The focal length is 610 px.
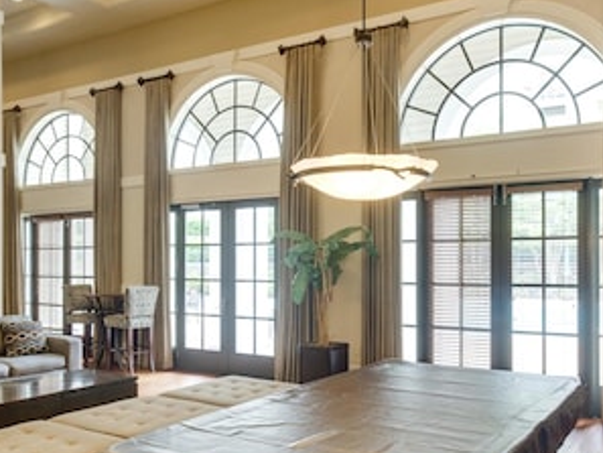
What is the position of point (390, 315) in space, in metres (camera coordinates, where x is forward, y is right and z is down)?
(6.22, 0.93, 0.94)

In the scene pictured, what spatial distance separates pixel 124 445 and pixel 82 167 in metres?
8.07

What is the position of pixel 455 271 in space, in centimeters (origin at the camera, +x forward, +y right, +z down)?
(598, 154, 46)

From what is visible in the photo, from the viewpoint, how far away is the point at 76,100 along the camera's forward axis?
31.6 feet

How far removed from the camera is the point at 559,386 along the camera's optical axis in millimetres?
2978

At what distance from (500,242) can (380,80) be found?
84.4 inches

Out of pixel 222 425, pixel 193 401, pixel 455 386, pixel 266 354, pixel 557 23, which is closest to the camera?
pixel 222 425

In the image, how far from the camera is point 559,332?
17.7ft

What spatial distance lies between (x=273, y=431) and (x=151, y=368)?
6.22m

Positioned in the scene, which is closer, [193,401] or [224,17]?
[193,401]

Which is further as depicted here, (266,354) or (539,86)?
(266,354)

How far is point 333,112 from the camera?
701 centimetres

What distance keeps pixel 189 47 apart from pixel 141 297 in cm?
332

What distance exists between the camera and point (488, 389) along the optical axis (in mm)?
3003

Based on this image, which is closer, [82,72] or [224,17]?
[224,17]

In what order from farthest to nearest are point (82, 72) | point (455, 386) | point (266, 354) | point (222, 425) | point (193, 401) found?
point (82, 72)
point (266, 354)
point (193, 401)
point (455, 386)
point (222, 425)

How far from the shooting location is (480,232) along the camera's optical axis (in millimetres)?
5868

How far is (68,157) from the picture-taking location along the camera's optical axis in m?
9.81

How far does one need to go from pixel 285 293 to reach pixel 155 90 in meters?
3.43

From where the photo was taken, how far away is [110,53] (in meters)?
9.37

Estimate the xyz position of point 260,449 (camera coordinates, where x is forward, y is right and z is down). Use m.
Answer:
(2.07, -0.14, 0.78)

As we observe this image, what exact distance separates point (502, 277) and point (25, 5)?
743cm

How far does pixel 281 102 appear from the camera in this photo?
772 centimetres
